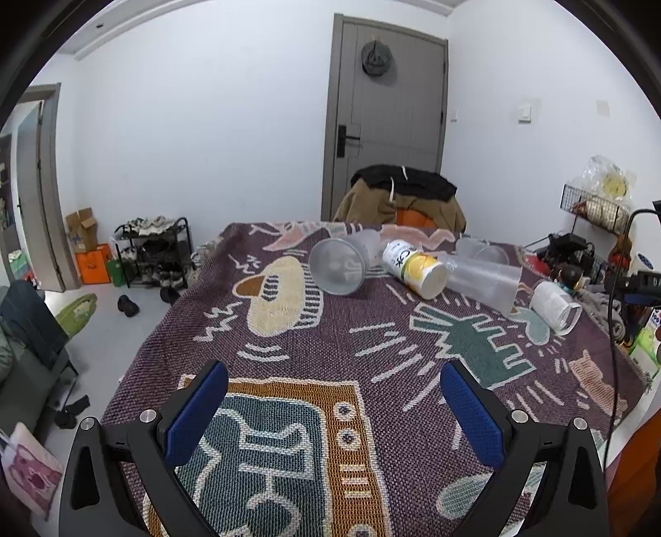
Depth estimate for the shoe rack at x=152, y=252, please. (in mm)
Approximately 1563 mm.
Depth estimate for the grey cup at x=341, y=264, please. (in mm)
Approximately 371 mm.
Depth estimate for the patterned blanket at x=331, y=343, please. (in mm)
Approximately 296 mm.
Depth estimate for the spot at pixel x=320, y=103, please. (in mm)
Approximately 1400 mm.
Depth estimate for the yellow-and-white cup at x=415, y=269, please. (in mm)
Approximately 381 mm.
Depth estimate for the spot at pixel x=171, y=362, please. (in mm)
Approximately 226 mm.
